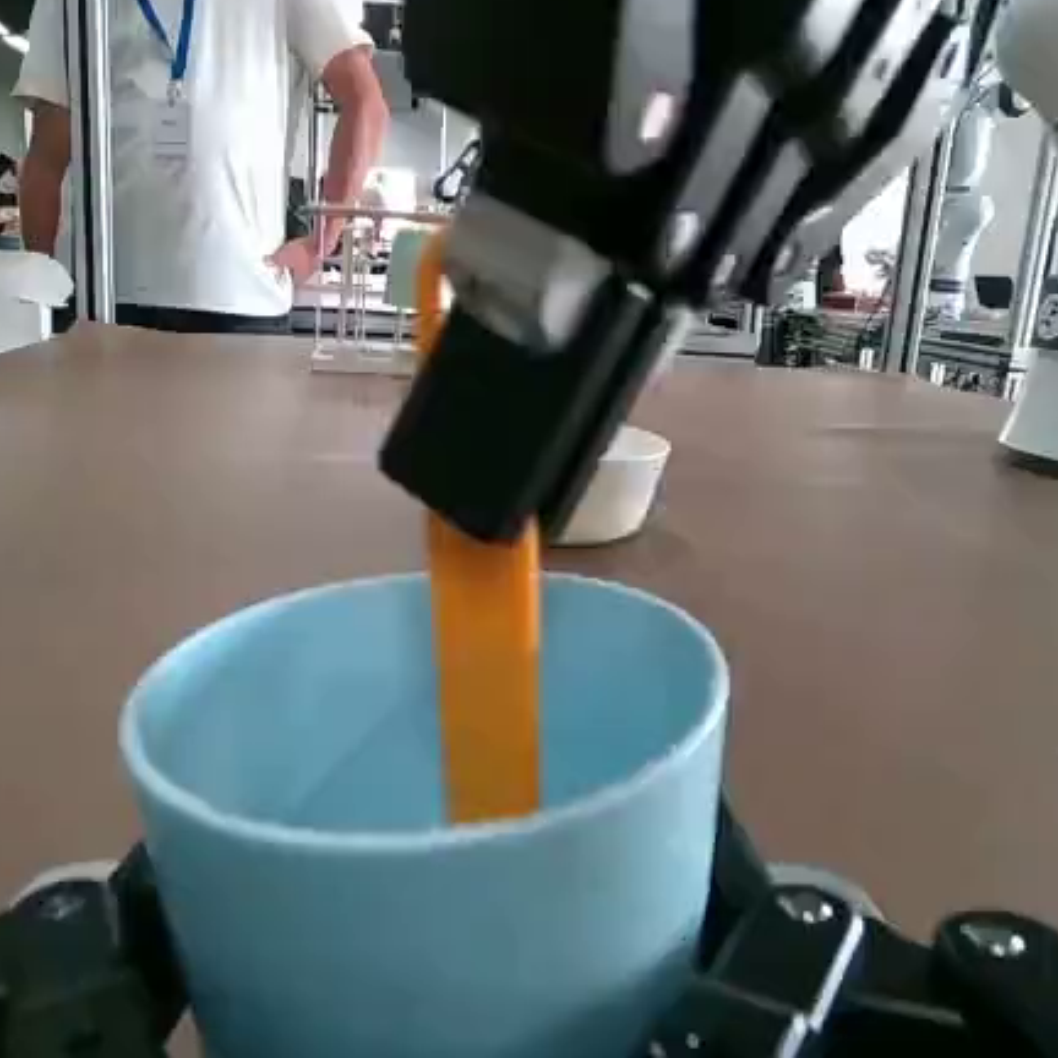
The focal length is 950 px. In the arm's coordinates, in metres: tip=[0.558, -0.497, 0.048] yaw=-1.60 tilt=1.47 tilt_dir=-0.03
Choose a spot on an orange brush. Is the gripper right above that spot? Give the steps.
Orange brush: at (483, 667)
Where the gripper would land: (452, 1054)
Gap right in the image ≈ 0.003 m
Gap up in the image ≈ -0.018 m, ignoring height (the point only appears above the landing spot because of the viewpoint)
Image right, in the arm's axes = (cos(yaw), sin(yaw)) = (cos(-1.60), sin(-1.60)) = (-0.029, -1.000)
Image up, in the arm's axes = (-sin(yaw), cos(yaw)) = (1.000, -0.029)
Move = gap right * image right + gap up * image up = 0.003 * (-0.029, -1.000) + (-0.018) * (1.000, -0.029) = (-0.018, -0.002) m
New position = tip + move = (0.558, -0.497) + (-0.018, -0.002) = (0.540, -0.499) m
Distance to move = sqrt((-0.018)^2 + (-0.002)^2) = 0.018 m
Lined up (within 0.02 m)? 0.018 < 0.02, so yes
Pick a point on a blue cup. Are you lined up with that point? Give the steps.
Blue cup: at (424, 863)
Where the gripper would land: (452, 1054)
Gap right in the image ≈ 0.000 m
Gap up in the image ≈ -0.067 m, ignoring height (the point only appears above the landing spot because of the viewpoint)
Image right, in the arm's axes = (cos(yaw), sin(yaw)) = (cos(-1.60), sin(-1.60)) = (-0.029, -1.000)
Image up, in the arm's axes = (-sin(yaw), cos(yaw)) = (1.000, -0.029)
Move = gap right * image right + gap up * image up = 0.000 * (-0.029, -1.000) + (-0.067) * (1.000, -0.029) = (-0.067, 0.002) m
New position = tip + move = (0.558, -0.497) + (-0.067, 0.002) = (0.491, -0.495) m
Distance to move = sqrt((-0.067)^2 + 0.002^2) = 0.067 m
Lined up (within 0.02 m)? 0.067 >= 0.02, so no
